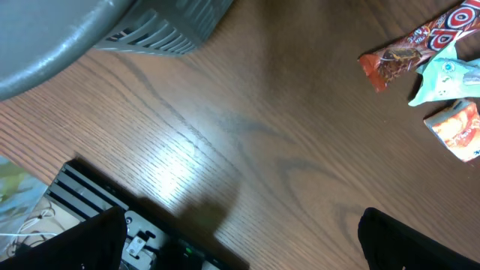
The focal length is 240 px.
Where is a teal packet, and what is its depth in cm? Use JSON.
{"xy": [451, 82], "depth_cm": 28.3}
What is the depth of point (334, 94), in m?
0.325
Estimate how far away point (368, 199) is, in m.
0.349
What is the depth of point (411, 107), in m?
0.327
